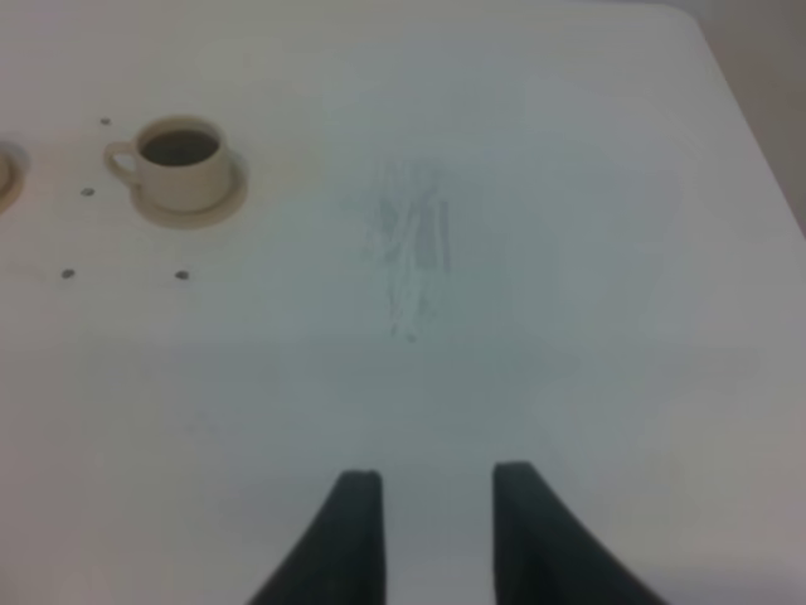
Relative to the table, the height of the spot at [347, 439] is zero millimetres.
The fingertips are two hundred thirty-six millimetres off the table.
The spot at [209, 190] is twenty-two millimetres above the table.
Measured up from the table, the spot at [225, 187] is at sixteen millimetres.
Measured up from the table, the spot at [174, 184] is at thirty-five millimetres.
